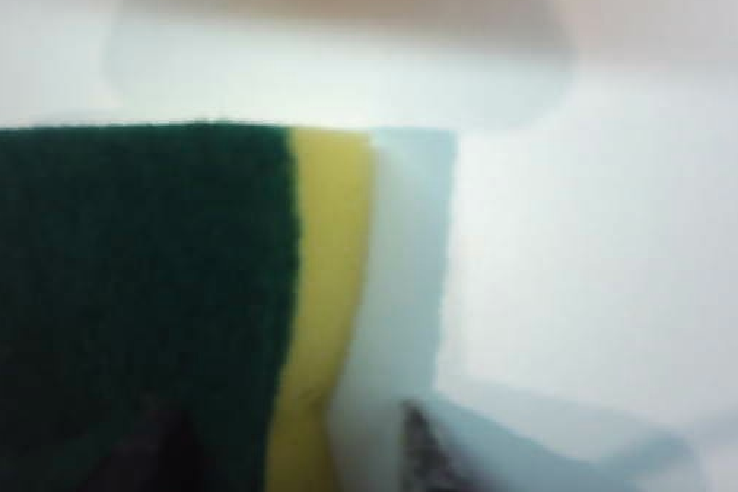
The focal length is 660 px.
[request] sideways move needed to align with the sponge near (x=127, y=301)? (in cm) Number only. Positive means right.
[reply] -2.4
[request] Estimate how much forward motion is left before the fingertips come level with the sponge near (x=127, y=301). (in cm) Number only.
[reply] 0.8
